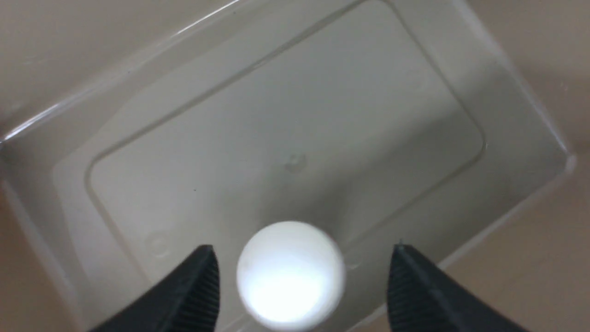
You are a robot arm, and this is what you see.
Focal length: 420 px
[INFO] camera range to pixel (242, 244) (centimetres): 19.2
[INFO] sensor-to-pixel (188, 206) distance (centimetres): 19.3
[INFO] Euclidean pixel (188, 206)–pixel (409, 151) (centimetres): 11.0
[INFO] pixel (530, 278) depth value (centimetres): 15.5
